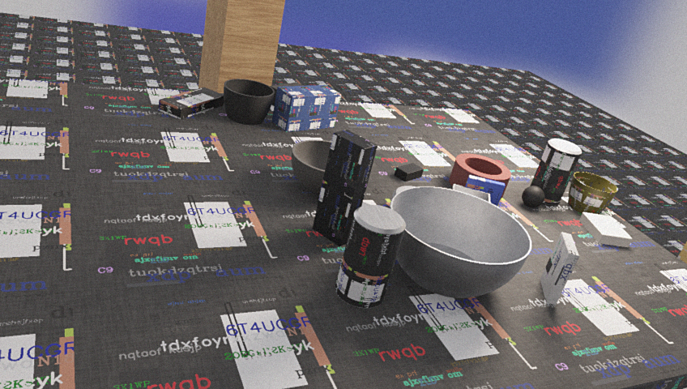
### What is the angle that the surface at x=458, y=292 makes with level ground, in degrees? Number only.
55

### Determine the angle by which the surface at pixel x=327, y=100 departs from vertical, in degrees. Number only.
0

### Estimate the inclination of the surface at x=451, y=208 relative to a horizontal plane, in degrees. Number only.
77

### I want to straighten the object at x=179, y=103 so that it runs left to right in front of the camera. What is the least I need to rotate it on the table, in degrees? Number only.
64

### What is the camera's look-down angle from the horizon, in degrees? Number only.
27

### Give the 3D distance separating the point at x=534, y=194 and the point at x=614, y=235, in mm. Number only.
158

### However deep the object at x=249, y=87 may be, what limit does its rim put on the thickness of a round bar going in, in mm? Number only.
98

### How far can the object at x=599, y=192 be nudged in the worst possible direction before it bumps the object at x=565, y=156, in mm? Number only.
10

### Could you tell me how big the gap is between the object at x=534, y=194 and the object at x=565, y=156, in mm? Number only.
12

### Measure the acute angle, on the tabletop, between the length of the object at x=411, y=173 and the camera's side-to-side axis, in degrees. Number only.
45

